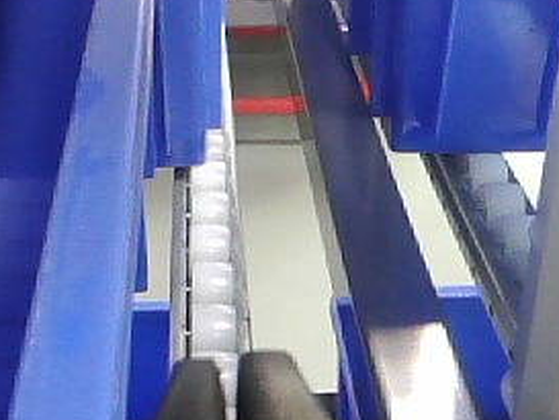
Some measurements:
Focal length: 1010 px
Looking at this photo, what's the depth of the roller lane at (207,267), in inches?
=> 20.5 in.
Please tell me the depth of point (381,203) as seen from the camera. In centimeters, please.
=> 49.9 cm.
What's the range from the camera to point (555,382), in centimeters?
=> 38.4 cm.
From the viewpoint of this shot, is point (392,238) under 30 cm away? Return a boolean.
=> False
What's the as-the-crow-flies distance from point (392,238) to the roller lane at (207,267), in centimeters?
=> 10.2 cm.
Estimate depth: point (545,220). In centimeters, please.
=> 36.6 cm.
